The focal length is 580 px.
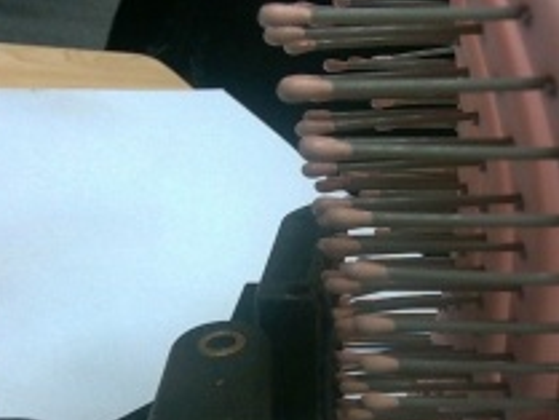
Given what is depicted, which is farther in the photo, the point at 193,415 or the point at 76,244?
the point at 76,244

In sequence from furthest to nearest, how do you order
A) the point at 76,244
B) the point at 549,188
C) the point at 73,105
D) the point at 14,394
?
the point at 73,105
the point at 76,244
the point at 14,394
the point at 549,188

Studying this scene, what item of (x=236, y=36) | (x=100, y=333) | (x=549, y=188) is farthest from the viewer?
(x=236, y=36)

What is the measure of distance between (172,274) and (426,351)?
0.288 m

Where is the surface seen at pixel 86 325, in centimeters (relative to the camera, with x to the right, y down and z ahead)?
(-9.1, 5.6, 29.2)

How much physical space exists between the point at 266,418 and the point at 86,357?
0.236 metres

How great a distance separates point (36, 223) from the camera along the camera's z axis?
33.5 centimetres

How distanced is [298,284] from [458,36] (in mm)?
41

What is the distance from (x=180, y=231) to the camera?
1.259ft

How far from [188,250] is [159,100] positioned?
0.639 ft

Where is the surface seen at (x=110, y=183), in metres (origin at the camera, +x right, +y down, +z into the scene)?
(-0.106, -0.017, 0.392)

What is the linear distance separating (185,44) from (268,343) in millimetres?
1421

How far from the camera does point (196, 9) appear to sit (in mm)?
1377

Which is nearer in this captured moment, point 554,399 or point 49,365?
point 554,399

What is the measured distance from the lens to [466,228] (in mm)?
69

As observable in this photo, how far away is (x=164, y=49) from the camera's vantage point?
145.5 centimetres

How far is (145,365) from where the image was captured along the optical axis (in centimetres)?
28.6

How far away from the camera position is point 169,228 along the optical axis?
38.1 centimetres

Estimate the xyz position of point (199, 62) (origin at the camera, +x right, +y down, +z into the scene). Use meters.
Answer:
(-0.183, -0.346, 1.427)

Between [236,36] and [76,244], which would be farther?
[236,36]

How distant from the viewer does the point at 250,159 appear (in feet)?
1.656

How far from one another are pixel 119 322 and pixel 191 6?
1.201 meters

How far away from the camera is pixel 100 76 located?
54.8 cm
